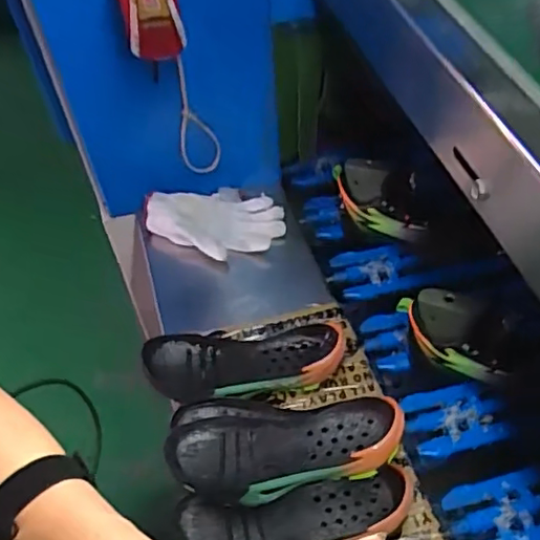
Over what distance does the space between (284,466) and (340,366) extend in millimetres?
185

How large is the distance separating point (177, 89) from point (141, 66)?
53 millimetres

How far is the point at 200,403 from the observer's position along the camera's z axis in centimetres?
68.9

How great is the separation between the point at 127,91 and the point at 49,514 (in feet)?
2.246

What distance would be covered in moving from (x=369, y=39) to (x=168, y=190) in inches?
15.58

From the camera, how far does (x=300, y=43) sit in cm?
93.3

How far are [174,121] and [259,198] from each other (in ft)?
0.522

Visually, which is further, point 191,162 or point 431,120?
point 191,162

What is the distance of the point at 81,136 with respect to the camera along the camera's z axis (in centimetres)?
94.3

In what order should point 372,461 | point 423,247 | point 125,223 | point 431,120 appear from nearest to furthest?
point 372,461
point 431,120
point 423,247
point 125,223

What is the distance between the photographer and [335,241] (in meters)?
0.973

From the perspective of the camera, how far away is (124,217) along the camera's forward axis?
1018 mm

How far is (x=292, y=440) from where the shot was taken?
24.58 inches

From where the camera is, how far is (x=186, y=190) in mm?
993

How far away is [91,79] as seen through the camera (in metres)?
0.889

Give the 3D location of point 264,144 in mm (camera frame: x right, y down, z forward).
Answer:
(-4, -201, 1085)

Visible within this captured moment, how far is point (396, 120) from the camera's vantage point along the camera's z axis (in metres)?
1.154

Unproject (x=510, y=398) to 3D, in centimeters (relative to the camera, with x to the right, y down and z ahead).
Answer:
(30.6, 16.3, 73.4)

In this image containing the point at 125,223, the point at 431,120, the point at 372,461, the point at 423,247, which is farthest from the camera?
the point at 125,223

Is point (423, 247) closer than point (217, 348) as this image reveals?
No

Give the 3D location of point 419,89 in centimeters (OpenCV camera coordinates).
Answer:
(16.3, -18.7, 68.7)

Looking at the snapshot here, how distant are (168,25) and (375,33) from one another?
0.242 m

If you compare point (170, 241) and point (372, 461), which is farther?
point (170, 241)
